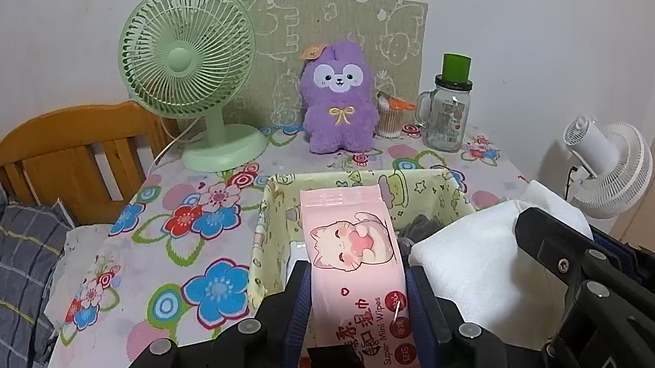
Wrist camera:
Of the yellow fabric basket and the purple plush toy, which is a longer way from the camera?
I think the purple plush toy.

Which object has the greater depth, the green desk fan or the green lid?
I'd go with the green lid.

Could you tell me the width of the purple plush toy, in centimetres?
roughly 12.9 cm

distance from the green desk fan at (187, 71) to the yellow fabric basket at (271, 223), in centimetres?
Somewhere around 26.3 cm.

